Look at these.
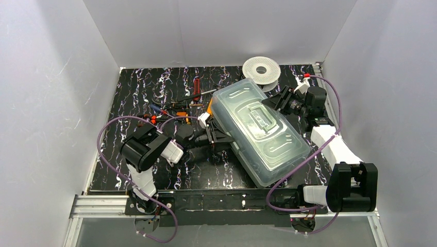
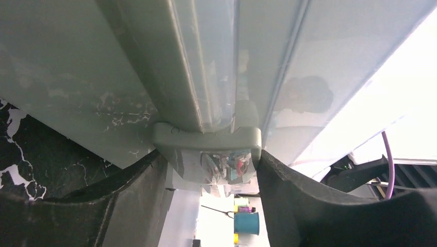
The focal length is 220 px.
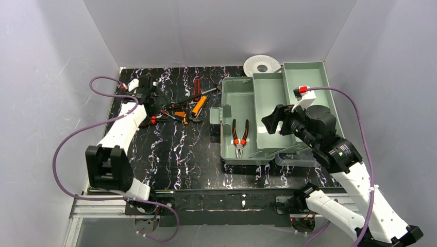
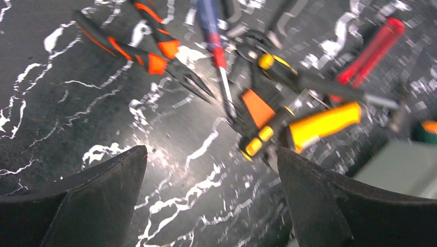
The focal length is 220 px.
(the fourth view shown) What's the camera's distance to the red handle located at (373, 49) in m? About 0.304 m.
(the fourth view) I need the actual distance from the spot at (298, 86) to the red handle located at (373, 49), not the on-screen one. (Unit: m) About 0.144 m.
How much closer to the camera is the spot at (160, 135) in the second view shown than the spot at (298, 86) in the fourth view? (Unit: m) 0.142 m.
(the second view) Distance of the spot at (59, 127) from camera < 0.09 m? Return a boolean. False
